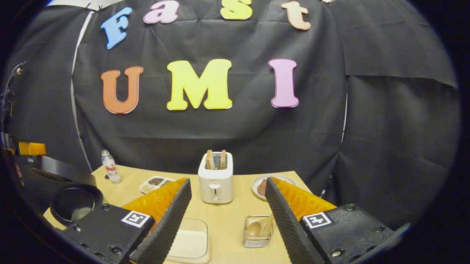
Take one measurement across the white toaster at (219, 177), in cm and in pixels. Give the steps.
Actual size ≈ 11.3 cm
Opposite edges: (198, 177), (232, 177)
Size in pixels = 232 - 198 = 34 px
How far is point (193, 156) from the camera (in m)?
0.815
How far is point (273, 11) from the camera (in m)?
0.720
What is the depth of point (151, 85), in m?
0.757
